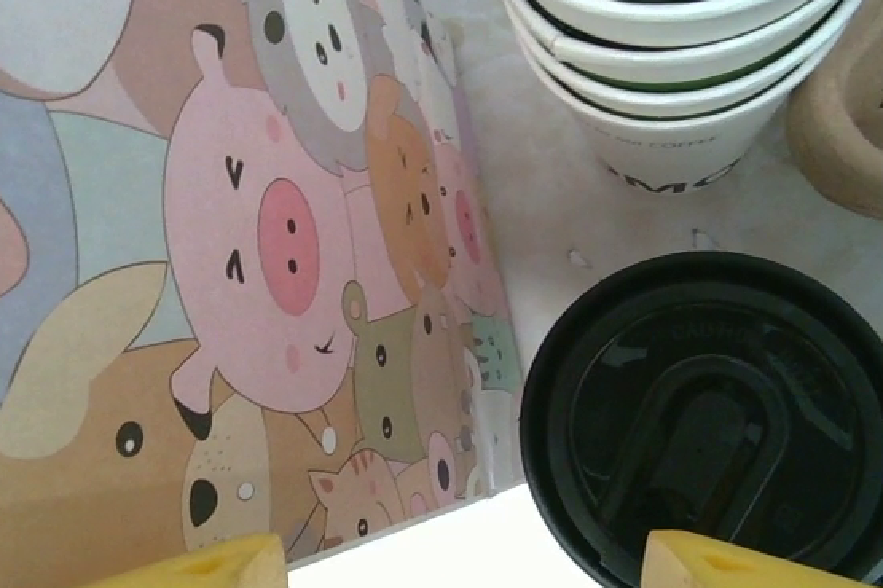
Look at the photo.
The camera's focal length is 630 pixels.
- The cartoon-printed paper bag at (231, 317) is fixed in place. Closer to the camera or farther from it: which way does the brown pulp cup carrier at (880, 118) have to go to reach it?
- Closer
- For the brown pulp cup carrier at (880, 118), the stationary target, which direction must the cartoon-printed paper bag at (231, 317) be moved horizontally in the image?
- Right
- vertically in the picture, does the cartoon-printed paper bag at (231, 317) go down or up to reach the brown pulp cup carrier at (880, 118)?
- Up
